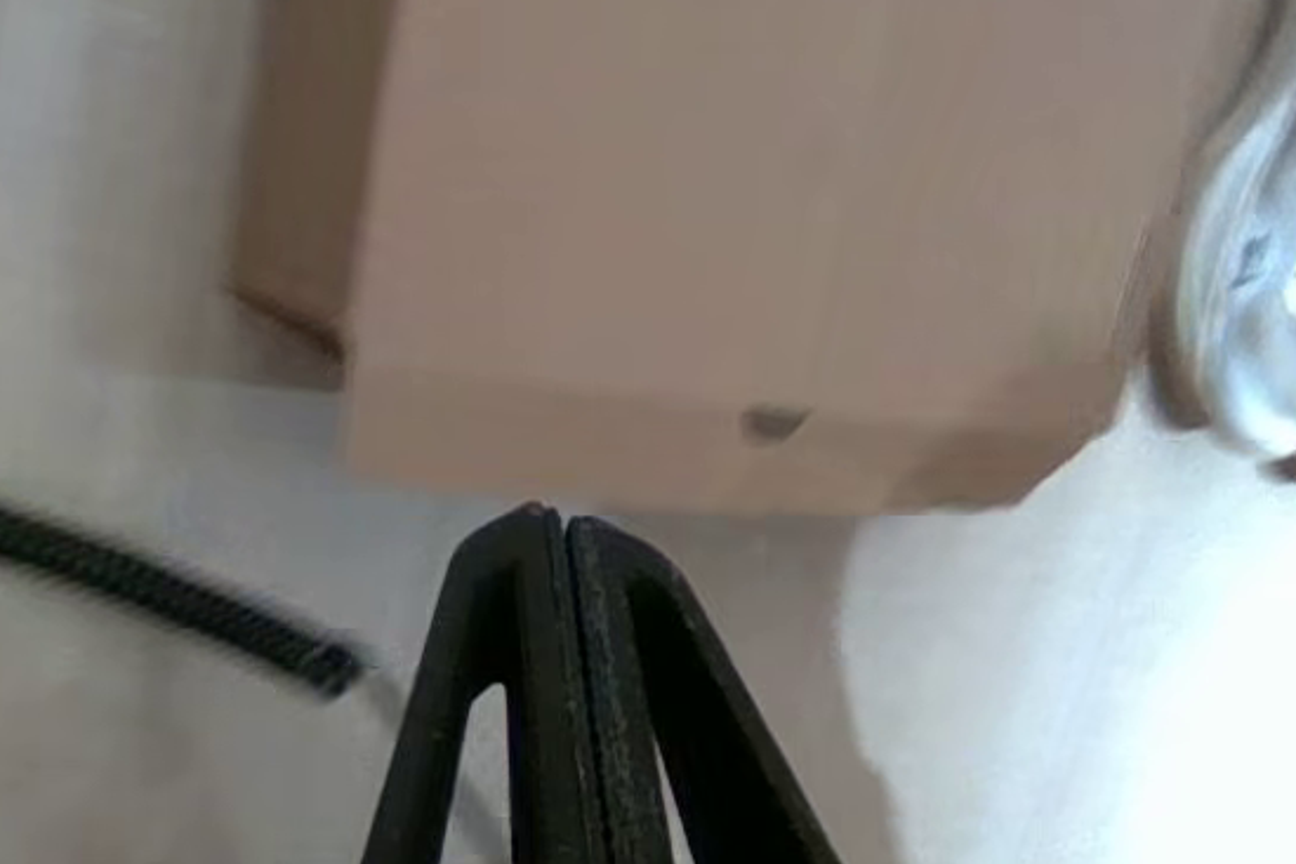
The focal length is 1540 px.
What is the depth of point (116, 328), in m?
0.56
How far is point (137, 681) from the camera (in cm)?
60.5
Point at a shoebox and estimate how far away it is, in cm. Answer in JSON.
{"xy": [757, 48], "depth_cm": 48.0}
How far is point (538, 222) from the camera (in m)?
0.48
